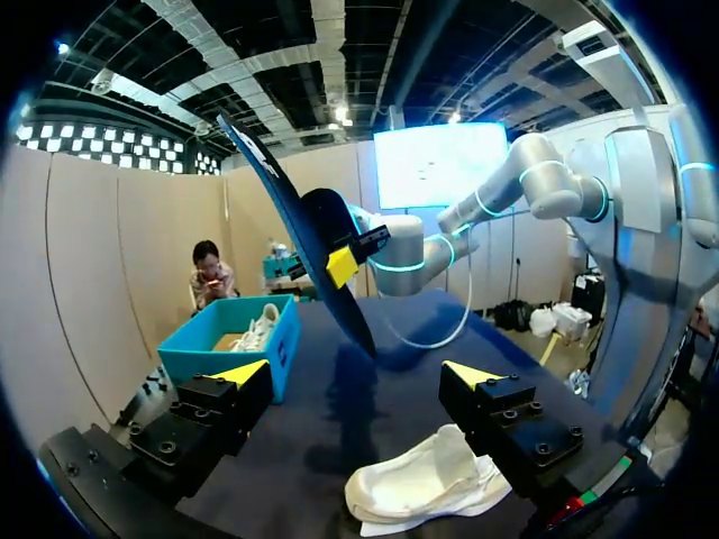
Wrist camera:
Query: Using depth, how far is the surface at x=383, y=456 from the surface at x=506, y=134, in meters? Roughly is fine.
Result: Roughly 1.9 meters
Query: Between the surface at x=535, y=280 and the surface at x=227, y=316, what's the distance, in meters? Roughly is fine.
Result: Roughly 2.8 meters
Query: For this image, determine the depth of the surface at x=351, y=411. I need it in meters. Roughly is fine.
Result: Roughly 0.4 meters
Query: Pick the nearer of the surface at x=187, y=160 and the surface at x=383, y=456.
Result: The surface at x=383, y=456
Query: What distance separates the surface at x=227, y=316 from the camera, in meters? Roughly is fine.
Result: Roughly 0.8 meters
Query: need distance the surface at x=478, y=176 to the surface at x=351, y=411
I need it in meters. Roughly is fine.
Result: Roughly 1.7 meters
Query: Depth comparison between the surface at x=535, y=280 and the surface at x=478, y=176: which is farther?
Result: The surface at x=535, y=280
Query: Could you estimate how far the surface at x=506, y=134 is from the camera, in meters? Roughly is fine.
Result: Roughly 1.2 meters
